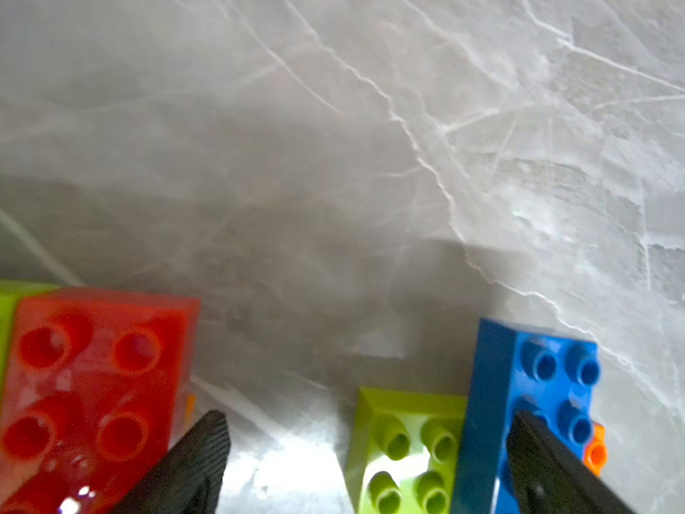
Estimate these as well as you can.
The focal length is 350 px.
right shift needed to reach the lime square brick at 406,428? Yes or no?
yes
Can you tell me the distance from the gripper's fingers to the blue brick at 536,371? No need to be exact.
approximately 5 centimetres
